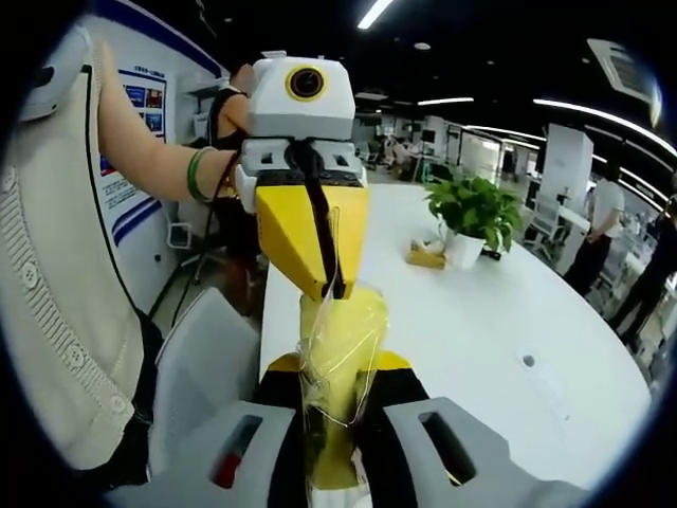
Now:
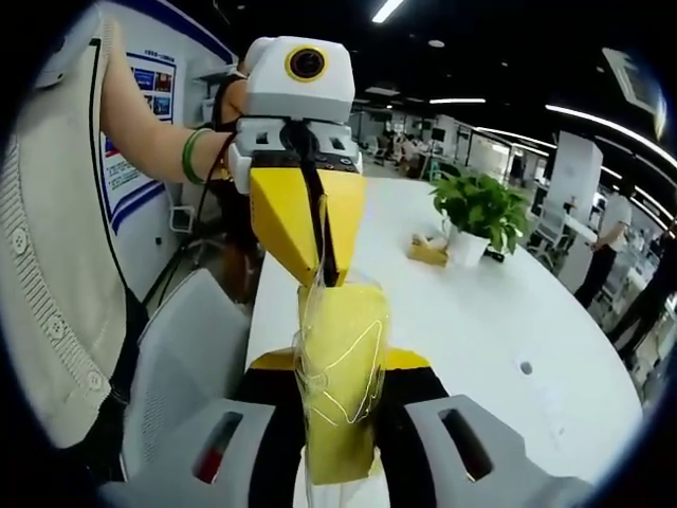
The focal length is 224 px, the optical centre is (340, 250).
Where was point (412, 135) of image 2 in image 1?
[402, 138]
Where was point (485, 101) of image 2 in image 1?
[473, 99]
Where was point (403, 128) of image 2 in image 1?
[393, 131]
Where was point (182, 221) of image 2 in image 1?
[180, 238]
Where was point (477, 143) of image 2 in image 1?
[467, 141]
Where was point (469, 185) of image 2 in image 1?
[462, 189]
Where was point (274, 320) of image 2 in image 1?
[283, 332]
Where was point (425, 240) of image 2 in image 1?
[423, 245]
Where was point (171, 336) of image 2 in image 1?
[187, 354]
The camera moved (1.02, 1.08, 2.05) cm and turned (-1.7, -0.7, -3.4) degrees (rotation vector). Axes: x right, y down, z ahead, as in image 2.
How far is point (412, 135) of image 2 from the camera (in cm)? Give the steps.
In image 1: (402, 138)
Lens distortion: too large to triangulate
Depth by eye ≈ 534.7 cm
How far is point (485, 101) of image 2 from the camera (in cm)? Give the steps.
In image 1: (473, 99)
Lens distortion: too large to triangulate
Depth by eye ≈ 340.8 cm
